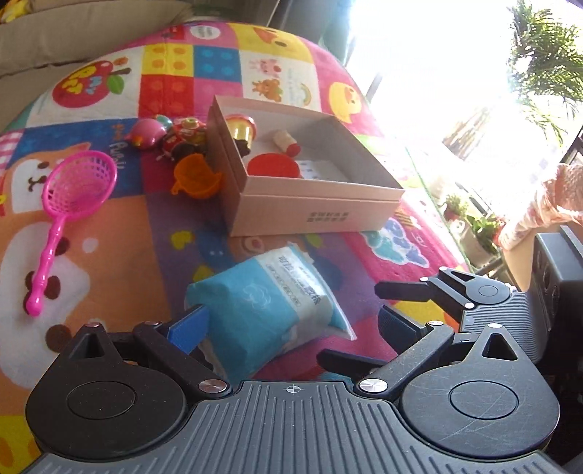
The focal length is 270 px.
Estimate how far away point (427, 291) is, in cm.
21.3
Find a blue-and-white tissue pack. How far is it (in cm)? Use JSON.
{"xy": [268, 305], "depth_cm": 15.6}
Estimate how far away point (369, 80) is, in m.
2.539
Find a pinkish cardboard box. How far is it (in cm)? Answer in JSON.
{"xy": [355, 194], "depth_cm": 27.0}
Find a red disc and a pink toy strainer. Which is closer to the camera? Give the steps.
Red disc: pixel (276, 165), depth ≈ 31.7 cm
Pink toy strainer: pixel (79, 185), depth ≈ 20.9 cm
Comparison: 20.9 < 31.7
Closer: pink toy strainer
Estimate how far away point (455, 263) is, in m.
0.366
